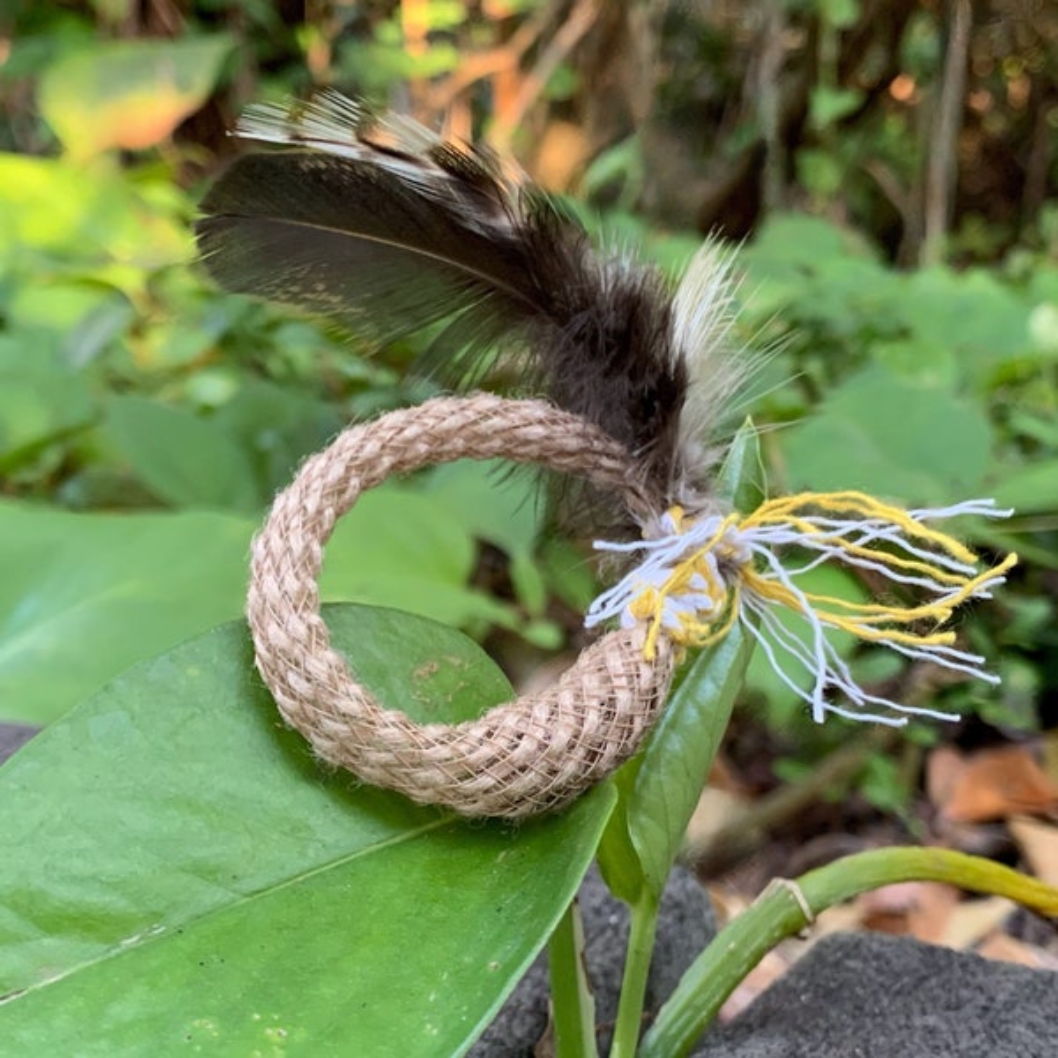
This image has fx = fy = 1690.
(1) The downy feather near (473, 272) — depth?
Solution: about 0.266 m
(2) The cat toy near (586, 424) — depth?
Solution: about 0.261 m
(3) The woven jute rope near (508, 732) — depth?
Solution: about 0.228 m
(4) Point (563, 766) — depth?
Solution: about 0.227 m
